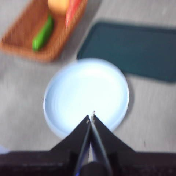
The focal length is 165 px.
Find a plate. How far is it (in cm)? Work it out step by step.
Pixel: (84, 91)
Edge pixels: (43, 102), (128, 90)
Size in the image = sqrt((128 - 43)**2 + (102 - 90)**2) = 86 px
Physical size ~ 20.4 cm
Distance from the camera = focal length * physical size / size in the image = 165 * 20.4 / 86 = 39.1 cm
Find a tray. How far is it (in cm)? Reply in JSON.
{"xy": [135, 49], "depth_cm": 42.7}
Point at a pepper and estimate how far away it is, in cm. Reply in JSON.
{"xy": [43, 33], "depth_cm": 48.3}
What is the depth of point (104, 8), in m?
0.531
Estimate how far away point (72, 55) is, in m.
0.472
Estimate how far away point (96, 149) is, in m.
0.100
